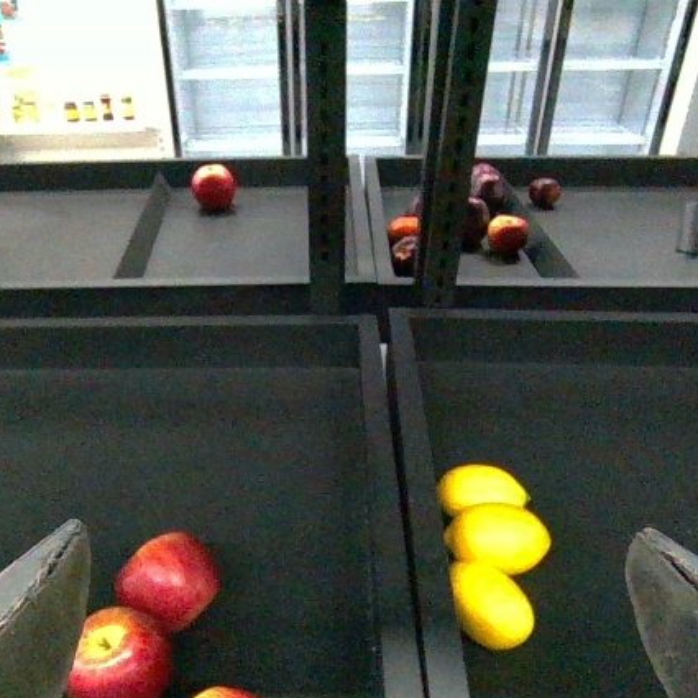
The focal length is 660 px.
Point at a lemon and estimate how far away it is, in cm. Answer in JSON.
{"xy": [495, 615], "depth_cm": 52.1}
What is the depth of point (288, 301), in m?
0.957
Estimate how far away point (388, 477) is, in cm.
63.3
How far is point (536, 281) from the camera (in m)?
0.926
